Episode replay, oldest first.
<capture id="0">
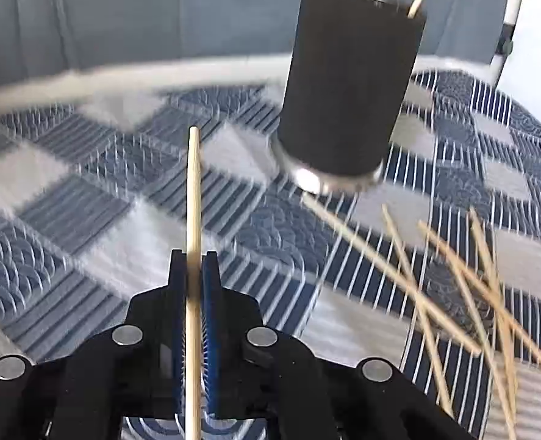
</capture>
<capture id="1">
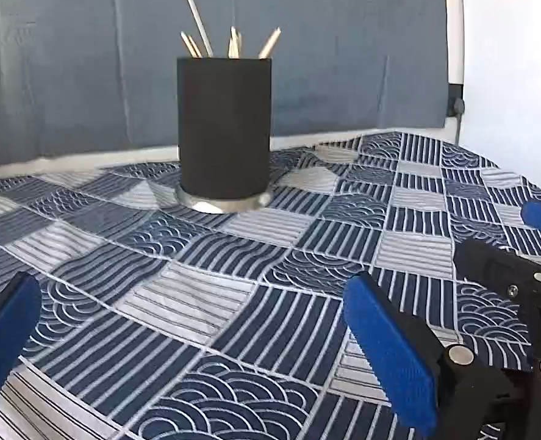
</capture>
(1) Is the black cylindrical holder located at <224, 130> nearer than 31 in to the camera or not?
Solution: yes
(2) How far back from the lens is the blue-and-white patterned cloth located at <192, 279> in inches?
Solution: 11.0 in
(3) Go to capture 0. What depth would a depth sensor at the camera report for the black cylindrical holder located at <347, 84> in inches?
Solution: 10.6 in
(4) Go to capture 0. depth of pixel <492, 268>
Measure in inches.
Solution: 11.4 in
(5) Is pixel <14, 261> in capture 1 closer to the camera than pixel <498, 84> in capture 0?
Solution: yes
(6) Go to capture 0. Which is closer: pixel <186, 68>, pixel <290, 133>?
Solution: pixel <290, 133>
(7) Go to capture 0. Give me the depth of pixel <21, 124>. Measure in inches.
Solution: 12.6 in
